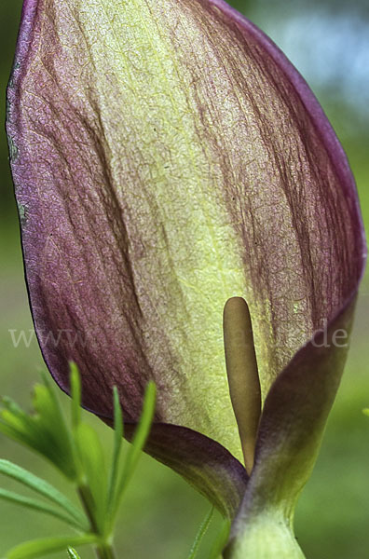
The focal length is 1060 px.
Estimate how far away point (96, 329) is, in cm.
31.0
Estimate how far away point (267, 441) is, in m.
0.27
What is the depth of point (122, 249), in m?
0.32
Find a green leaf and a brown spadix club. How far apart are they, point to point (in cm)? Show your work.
Green leaf: pixel (137, 442), depth ≈ 20.2 cm
Brown spadix club: pixel (241, 374), depth ≈ 31.7 cm
Difference across the image ≈ 2.6 cm
Depth difference = 31.7 - 20.2 = 11.5 cm
Distance = √(difference across the image² + depth difference²) = √(2.6² + 11.5²) = 11.8 cm
